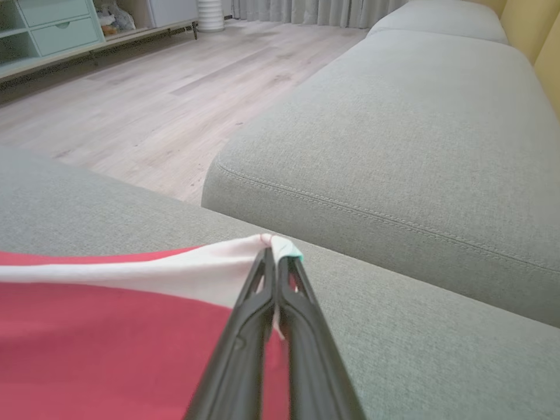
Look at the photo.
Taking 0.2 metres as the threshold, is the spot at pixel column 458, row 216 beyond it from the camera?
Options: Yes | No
Yes

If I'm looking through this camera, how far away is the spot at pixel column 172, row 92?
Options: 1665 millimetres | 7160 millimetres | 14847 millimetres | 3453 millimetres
1665 millimetres

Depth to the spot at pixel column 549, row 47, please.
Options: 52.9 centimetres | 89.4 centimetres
89.4 centimetres

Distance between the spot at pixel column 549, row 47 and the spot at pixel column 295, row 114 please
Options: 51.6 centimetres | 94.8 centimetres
94.8 centimetres

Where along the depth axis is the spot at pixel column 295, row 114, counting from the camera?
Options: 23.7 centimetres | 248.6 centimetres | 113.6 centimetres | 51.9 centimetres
51.9 centimetres

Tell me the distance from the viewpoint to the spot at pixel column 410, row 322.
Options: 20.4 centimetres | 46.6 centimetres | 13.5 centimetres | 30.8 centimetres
20.4 centimetres

